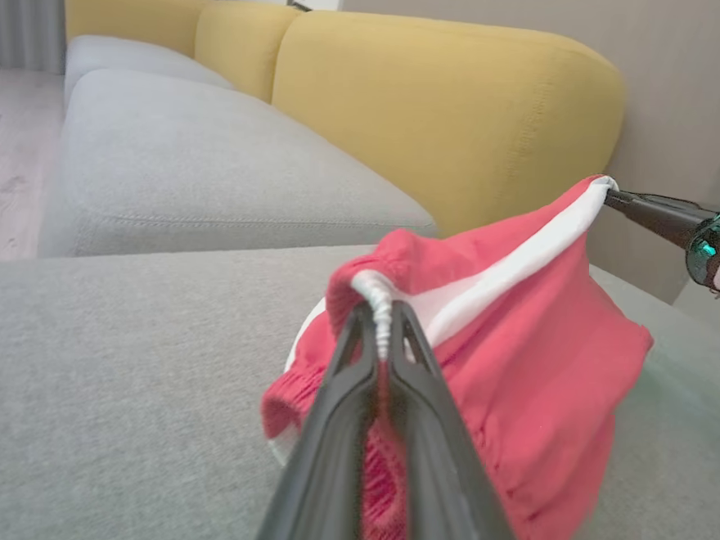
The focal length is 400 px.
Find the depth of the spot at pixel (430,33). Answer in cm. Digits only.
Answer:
84.2
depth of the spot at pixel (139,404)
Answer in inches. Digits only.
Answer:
6.9
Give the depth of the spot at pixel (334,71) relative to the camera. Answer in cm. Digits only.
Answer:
111.9
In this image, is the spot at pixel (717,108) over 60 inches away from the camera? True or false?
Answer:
false
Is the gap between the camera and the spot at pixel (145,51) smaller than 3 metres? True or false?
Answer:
true
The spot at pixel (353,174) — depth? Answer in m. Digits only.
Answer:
0.721
